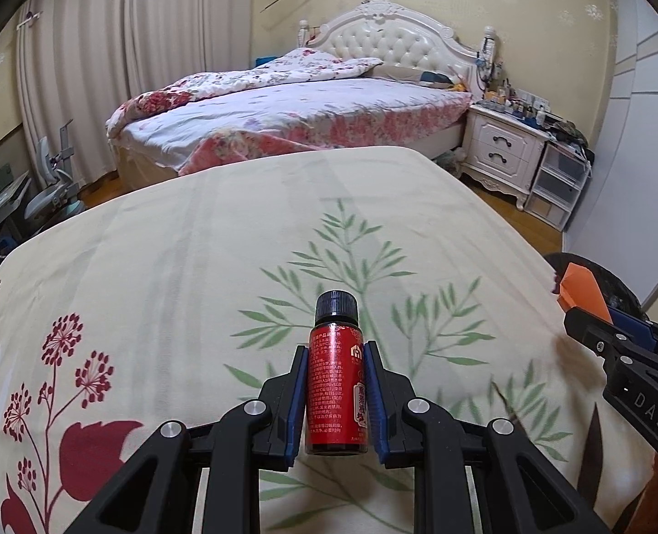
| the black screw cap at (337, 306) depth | 12 centimeters |
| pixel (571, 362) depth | 13 centimeters |
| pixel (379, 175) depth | 32 centimeters |
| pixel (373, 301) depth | 18 centimeters |
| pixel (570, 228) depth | 126 centimeters |
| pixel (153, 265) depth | 21 centimeters |
